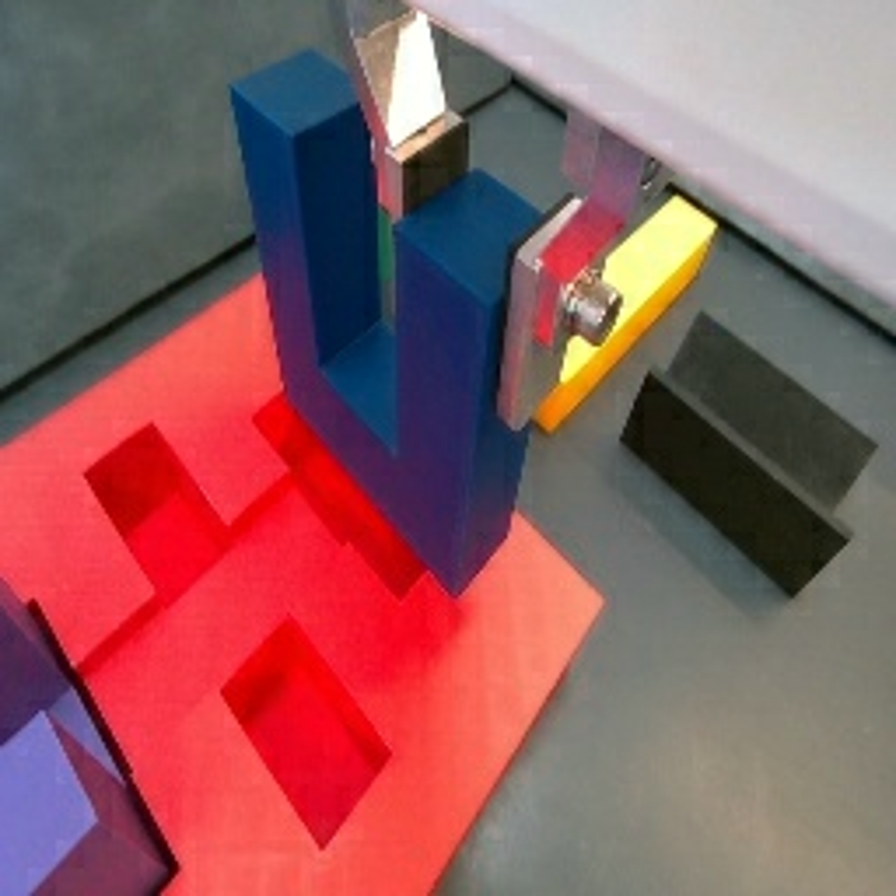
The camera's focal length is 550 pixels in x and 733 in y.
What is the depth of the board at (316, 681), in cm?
21.8
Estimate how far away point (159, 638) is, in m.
0.22
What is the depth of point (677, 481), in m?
0.34
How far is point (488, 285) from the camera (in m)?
0.12
